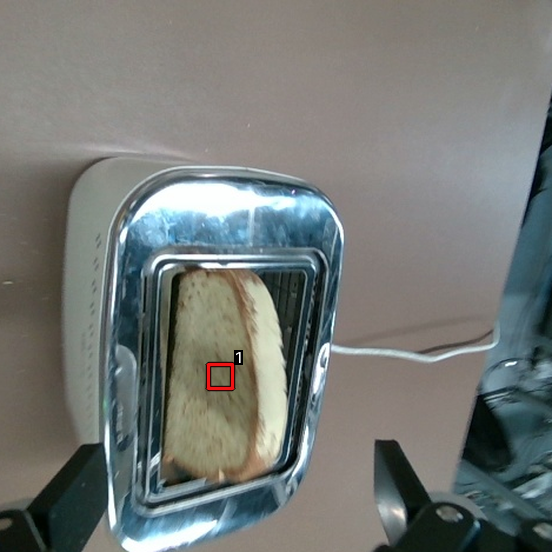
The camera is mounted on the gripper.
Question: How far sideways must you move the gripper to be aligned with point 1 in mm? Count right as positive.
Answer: -16

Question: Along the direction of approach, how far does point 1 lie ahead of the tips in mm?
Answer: 83

